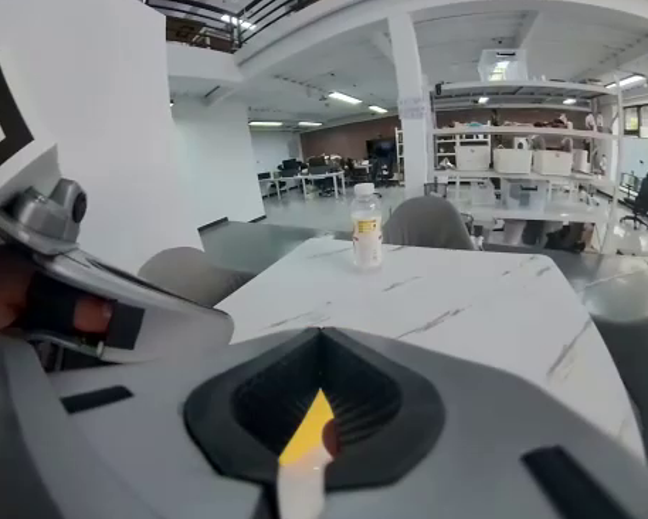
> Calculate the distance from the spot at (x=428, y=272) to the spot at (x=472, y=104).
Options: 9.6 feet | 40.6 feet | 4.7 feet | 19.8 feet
19.8 feet
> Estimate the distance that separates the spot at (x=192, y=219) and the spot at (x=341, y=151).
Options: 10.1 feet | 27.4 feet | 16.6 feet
16.6 feet
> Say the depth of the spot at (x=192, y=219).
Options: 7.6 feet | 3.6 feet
3.6 feet
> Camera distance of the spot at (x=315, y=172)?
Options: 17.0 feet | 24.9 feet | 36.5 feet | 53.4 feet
17.0 feet
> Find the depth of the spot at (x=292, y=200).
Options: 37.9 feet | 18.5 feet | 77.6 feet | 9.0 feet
18.5 feet
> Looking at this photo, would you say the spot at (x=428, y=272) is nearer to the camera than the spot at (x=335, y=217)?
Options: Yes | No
Yes
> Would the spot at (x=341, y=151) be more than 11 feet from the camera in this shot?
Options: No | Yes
Yes
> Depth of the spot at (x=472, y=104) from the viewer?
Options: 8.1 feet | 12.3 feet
12.3 feet
